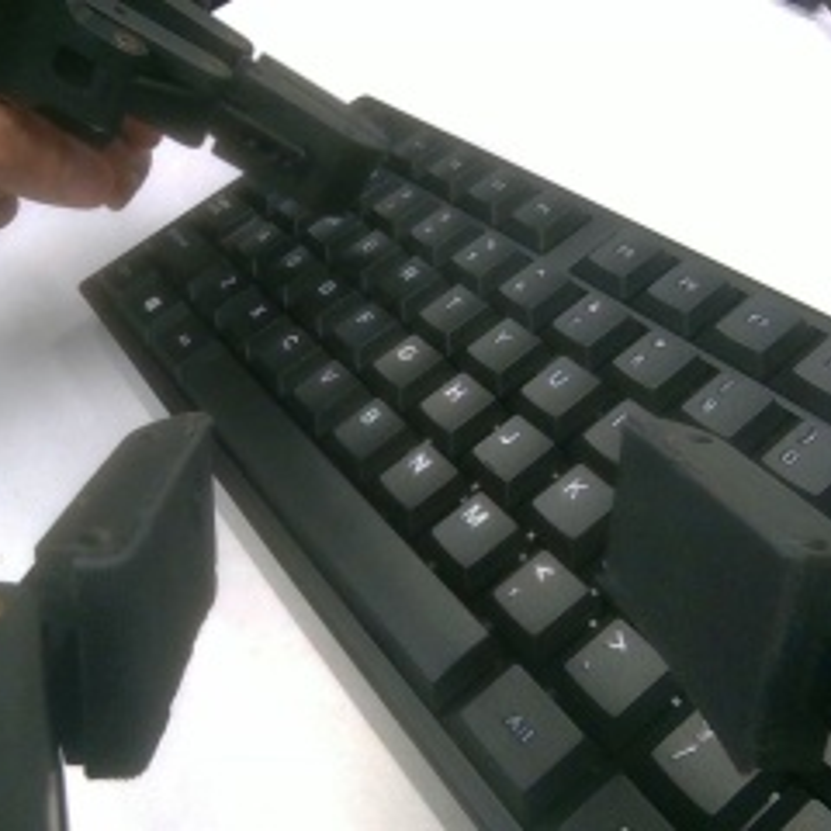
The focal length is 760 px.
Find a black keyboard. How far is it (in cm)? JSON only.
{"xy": [420, 344], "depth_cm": 19.0}
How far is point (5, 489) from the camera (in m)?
0.227
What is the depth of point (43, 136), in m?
0.194
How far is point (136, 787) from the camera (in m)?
0.161
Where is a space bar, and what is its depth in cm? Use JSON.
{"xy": [431, 635], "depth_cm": 14.5}
